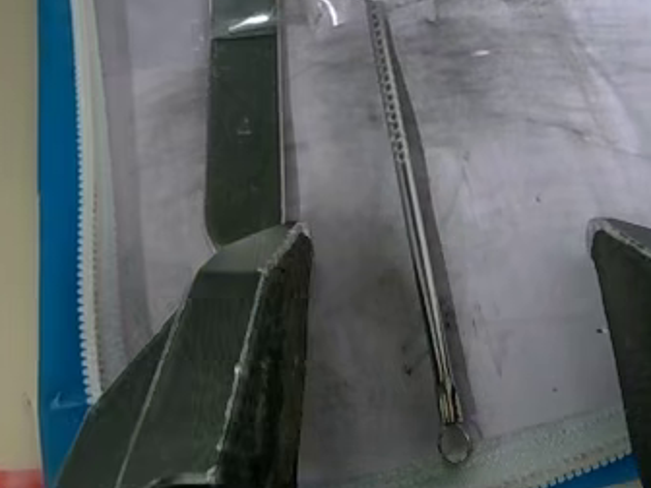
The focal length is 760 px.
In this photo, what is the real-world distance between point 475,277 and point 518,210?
0.012 meters

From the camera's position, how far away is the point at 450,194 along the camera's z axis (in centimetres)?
10.8

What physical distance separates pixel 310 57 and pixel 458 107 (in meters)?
0.024

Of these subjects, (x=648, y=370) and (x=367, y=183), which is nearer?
(x=648, y=370)

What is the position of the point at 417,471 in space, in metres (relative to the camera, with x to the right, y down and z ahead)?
(0.011, 0.028, 0.095)

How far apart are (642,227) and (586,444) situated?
2.9 cm

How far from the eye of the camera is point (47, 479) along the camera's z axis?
0.328ft

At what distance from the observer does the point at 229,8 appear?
0.393 ft

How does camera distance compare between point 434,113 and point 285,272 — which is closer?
point 285,272

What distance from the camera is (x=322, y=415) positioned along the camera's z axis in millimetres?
97

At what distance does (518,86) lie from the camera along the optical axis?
0.114 meters

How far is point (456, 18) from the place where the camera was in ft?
0.389

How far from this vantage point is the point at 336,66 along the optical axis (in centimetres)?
11.6

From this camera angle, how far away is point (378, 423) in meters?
0.097

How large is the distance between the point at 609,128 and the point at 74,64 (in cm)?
8.3

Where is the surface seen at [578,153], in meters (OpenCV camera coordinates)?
(0.037, -0.013, 0.109)

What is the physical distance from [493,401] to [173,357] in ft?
0.155

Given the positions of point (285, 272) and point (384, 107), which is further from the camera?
point (384, 107)

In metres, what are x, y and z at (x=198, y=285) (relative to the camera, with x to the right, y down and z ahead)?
(-0.012, 0.004, 0.074)

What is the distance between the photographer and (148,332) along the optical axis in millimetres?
101

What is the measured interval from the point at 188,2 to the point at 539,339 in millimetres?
74
